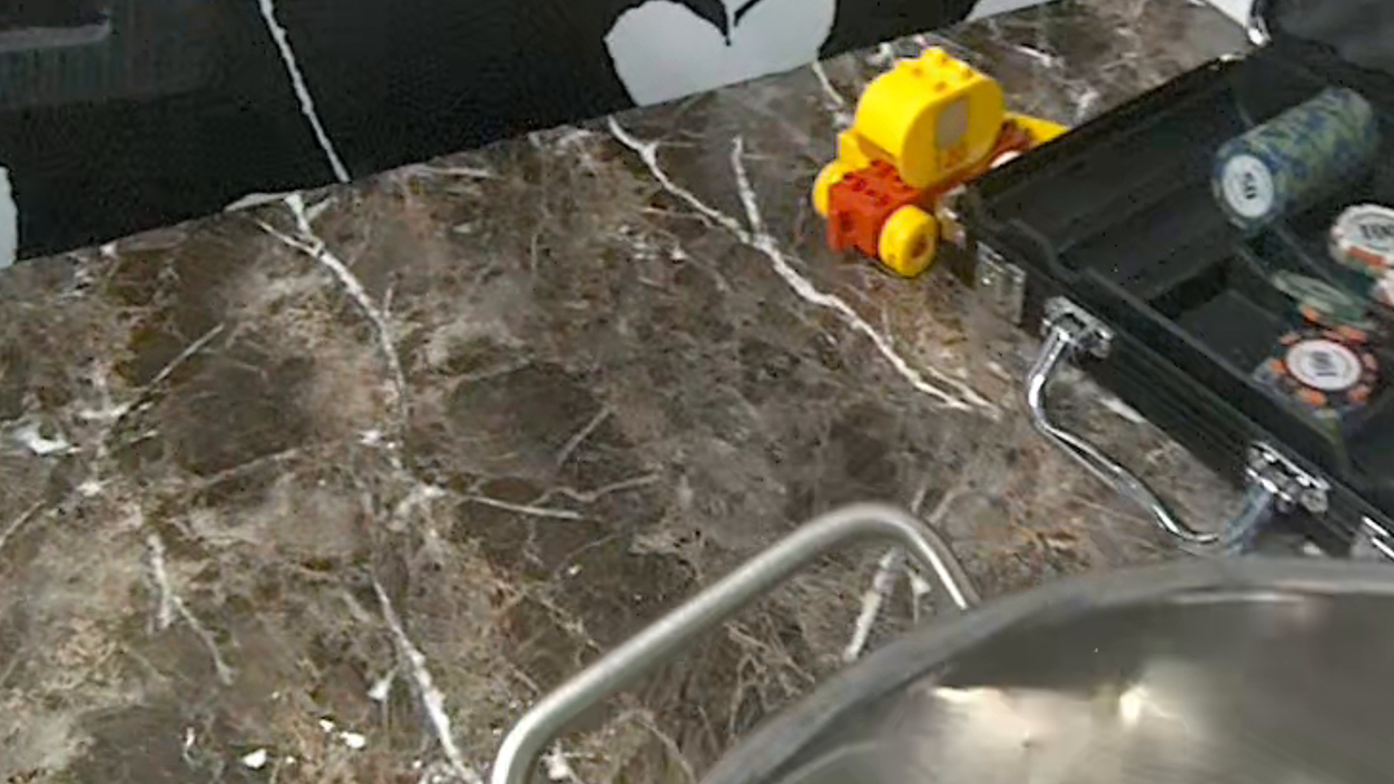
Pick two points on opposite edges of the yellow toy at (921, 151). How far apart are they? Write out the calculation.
True size ≈ 9.7 cm
Edges: (830, 245), (992, 80)
Size in pixels = √((992 - 830)² + (245 - 80)²) = 231 px
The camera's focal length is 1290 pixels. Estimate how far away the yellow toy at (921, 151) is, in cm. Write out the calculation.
Distance = focal length × true size / size in pixels = 1290 × 9.7 / 231 = 54.2 cm
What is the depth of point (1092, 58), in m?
0.704
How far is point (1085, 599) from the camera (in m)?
0.234
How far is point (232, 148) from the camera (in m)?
0.655
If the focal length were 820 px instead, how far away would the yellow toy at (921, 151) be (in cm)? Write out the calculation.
Distance = focal length × true size / size in pixels = 820 × 9.7 / 231 = 34.4 cm
